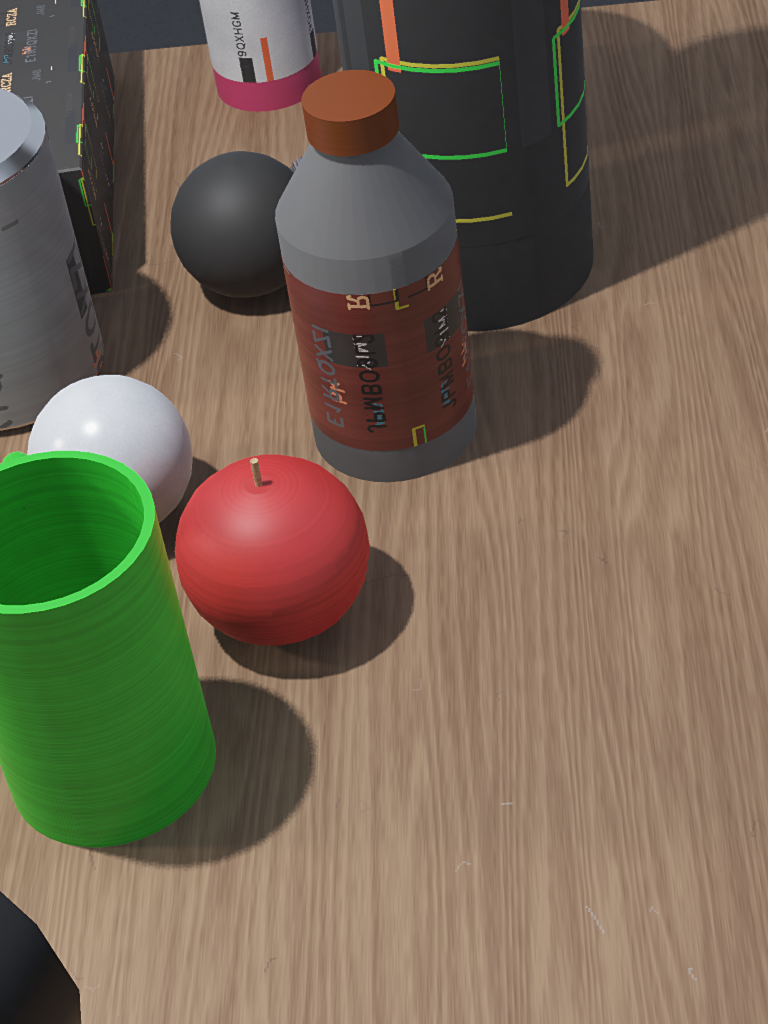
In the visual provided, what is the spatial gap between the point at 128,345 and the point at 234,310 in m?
0.044

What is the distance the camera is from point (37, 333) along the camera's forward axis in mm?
746

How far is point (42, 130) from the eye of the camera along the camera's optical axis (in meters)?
0.723

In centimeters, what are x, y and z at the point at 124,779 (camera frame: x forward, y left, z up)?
(60.6, 7.6, -7.9)

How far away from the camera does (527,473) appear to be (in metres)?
0.724

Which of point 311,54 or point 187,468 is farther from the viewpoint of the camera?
point 311,54

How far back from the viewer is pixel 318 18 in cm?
249.7

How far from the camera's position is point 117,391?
69.4cm

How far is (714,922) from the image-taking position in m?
0.581

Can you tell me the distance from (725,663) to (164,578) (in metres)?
0.185

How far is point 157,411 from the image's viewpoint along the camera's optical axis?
2.284 feet

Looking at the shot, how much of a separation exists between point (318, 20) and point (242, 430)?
1825 millimetres

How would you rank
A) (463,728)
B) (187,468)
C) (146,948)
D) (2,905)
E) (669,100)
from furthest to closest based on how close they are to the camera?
(669,100) > (187,468) > (463,728) > (146,948) > (2,905)

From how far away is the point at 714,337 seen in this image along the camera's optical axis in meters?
0.767

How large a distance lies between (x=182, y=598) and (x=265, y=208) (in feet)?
0.545

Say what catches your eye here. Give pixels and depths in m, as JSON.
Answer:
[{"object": "bottle", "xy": [375, 288], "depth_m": 0.670}]

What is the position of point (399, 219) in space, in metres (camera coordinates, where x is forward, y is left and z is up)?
(0.662, -0.005, 0.094)

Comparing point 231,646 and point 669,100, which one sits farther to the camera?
point 669,100
